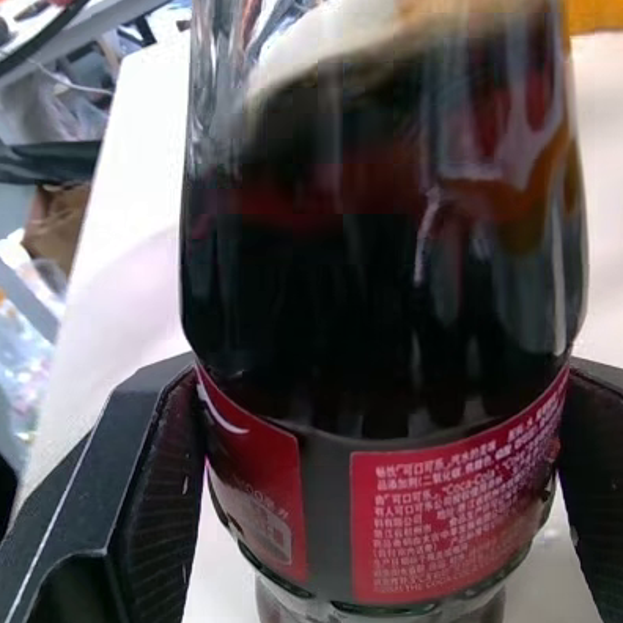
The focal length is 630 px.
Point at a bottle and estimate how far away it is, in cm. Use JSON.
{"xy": [427, 395], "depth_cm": 6.1}
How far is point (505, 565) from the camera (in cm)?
7.8
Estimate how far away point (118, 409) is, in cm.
7.4
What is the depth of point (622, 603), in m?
0.071
